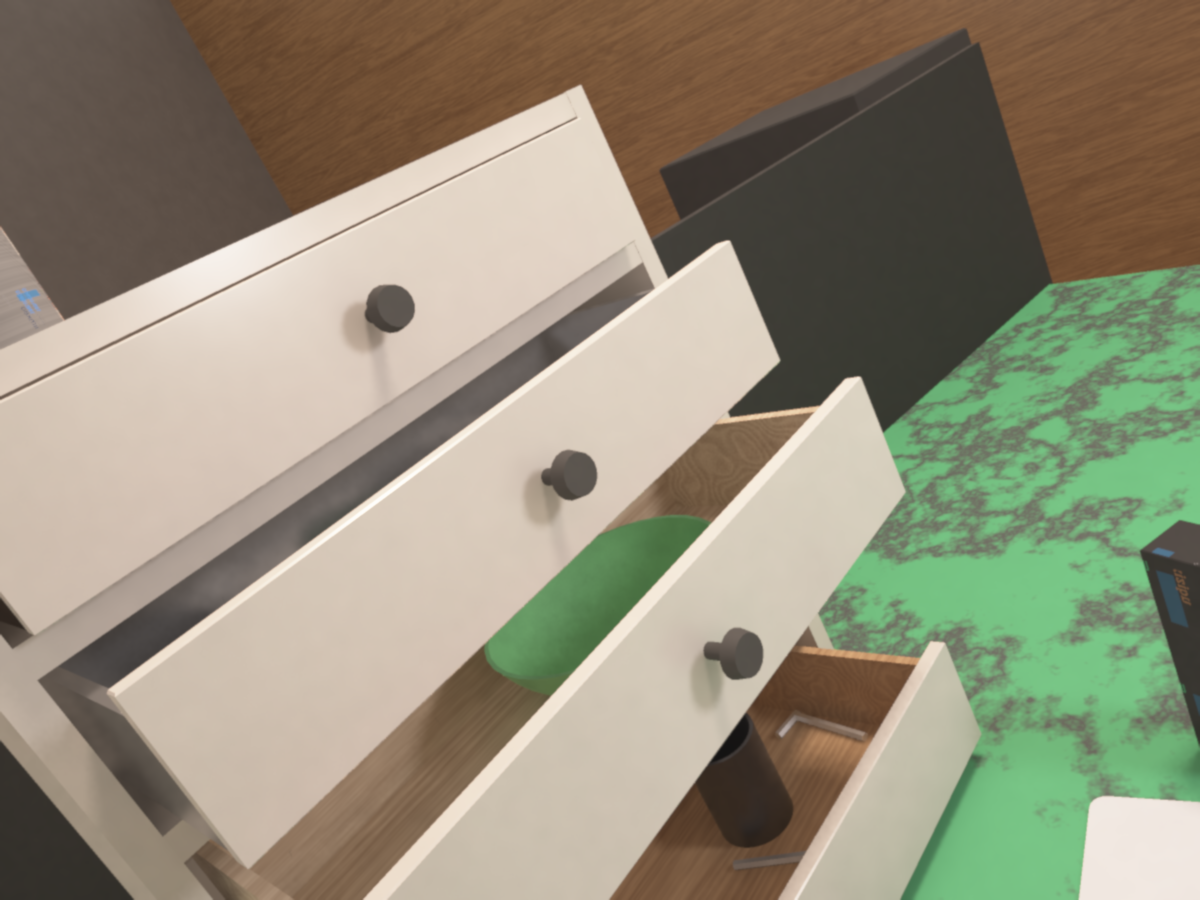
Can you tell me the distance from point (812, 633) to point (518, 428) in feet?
1.424

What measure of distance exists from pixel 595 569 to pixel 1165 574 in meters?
0.385

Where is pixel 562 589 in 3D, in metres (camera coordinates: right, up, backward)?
(-0.028, -0.104, -0.678)

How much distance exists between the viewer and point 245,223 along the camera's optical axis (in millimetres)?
3369

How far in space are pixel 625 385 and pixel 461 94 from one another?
2945mm

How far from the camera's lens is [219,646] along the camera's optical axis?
1.247 feet

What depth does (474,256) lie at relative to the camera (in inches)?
22.86

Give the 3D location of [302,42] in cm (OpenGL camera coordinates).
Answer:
(-107.3, 146.9, -327.3)

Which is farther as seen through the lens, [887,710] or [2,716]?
[887,710]

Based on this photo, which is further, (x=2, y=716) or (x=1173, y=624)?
(x=1173, y=624)

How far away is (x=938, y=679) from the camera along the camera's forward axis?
697 millimetres

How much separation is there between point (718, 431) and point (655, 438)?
0.168 metres

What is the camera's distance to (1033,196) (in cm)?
280.8

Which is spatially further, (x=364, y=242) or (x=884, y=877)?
(x=884, y=877)

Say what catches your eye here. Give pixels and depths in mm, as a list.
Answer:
- mug (745, 789): 717 mm

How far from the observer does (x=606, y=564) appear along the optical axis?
684 mm

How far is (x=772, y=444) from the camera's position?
69.4 cm

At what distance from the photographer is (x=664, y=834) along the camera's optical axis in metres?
0.787
